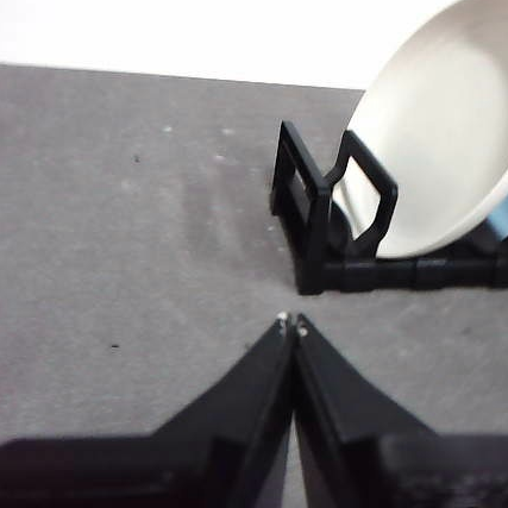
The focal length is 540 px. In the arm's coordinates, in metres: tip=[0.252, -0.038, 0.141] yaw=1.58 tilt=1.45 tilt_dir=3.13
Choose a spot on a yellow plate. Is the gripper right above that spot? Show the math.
Yellow plate: at (456, 120)
Going straight down, the gripper lands: below the image
Error right in the image ≈ 0.126 m
Error up in the image ≈ 0.284 m
Image right, in the arm's axes = (cos(yaw), sin(yaw)) = (cos(1.58), sin(1.58)) = (-0.009, 1.000)
Image up, in the arm's axes = (-sin(yaw), cos(yaw)) = (-1.000, -0.009)
Move = error right × image right + error up × image up = 0.126 × (-0.009, 1.000) + 0.284 × (-1.000, -0.009) = (-0.285, 0.123) m
New position = tip + move = (0.252, -0.038) + (-0.285, 0.123) = (-0.033, 0.085) m
Distance to move = √((-0.285)² + 0.123²) = 0.310 m
Lined up (within 0.02 m)? 0.310 ≥ 0.02, so no
